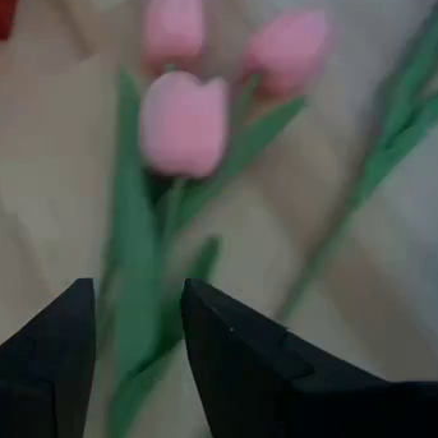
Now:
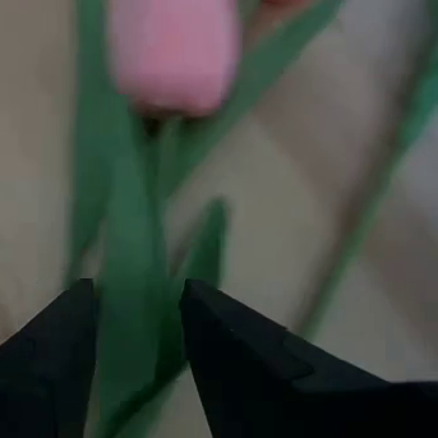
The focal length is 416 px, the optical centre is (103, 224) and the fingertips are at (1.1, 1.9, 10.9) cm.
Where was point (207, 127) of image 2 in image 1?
[206, 185]
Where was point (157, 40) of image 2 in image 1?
[174, 126]
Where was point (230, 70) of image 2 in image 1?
[224, 147]
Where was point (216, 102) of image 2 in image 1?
[213, 169]
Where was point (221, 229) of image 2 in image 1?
[212, 257]
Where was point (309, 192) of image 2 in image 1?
[282, 234]
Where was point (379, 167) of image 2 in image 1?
[337, 219]
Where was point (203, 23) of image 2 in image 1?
[205, 116]
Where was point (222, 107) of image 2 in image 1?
[214, 173]
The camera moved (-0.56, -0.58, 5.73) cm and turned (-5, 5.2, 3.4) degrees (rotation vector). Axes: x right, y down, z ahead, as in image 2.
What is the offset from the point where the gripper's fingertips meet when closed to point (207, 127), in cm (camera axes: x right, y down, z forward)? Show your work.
Same point in image 1: (206, 185)
Lens distortion: small
With the camera's turn undone = (206, 185) rotated by (5, -5.2, -3.4) degrees = (164, 144)
Disparity in x = 164 - 207 = -43 px
Pixels from centre = 164 - 103 = 61 px
Depth = (focal length · move right - pixels from centre · move ahead) / disparity = (416 · (-0.56) - 61 · 5.73) / (-43) = (-232.96 - 349.53) / (-43) = -582.49 / (-43) = 13.5 cm
Right of the camera = (x - centre x) · depth / focal length = (207 - 103) · 13.5 / 416 = 3.4 cm
Down from the camera = (y - centre y) · depth / focal length = (127 - 224) · 13.5 / 416 = -3.1 cm
Offset = (right, down, depth) - fingertips = (3.4, -3.1, 13.5) - (1.1, 1.9, 10.9) = (2.3, -5.0, 2.6) cm
Would the fingertips close on that exact spot? no
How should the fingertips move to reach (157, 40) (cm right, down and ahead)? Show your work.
Same point in image 1: (174, 126)
Lens distortion: small
With the camera's turn undone = (174, 126) rotated by (5, -5.2, -3.4) degrees = (130, 85)
Disparity in y = 85 - 40 = 45 px
Pixels from centre = 85 - 224 = -139 px
Depth = (focal length · move down - pixels from centre · move ahead) / disparity = (416 · (-0.58) - (-139) · 5.73) / 45 = (-241.28 - (-796.47)) / 45 = 555.19 / 45 = 12.3 cm
Right of the camera = (x - centre x) · depth / focal length = (157 - 103) · 12.3 / 416 = 1.6 cm
Down from the camera = (y - centre y) · depth / focal length = (40 - 224) · 12.3 / 416 = -5.4 cm
Offset = (right, down, depth) - fingertips = (1.6, -5.4, 12.3) - (1.1, 1.9, 10.9) = (0.5, -7.3, 1.4) cm
Would the fingertips close on that exact spot? no
